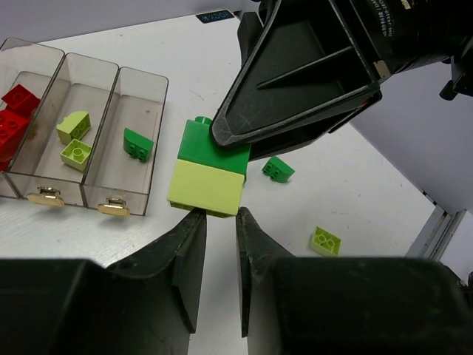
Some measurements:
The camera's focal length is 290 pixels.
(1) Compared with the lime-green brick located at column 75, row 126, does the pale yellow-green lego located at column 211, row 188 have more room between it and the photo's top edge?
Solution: yes
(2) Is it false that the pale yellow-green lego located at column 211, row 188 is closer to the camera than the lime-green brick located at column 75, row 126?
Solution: no
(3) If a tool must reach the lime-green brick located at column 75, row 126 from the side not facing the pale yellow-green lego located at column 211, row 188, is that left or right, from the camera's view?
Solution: left
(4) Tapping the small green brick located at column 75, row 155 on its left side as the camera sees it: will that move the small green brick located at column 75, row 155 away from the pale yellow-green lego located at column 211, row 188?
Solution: no
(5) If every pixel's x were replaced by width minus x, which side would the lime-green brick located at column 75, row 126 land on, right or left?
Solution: right
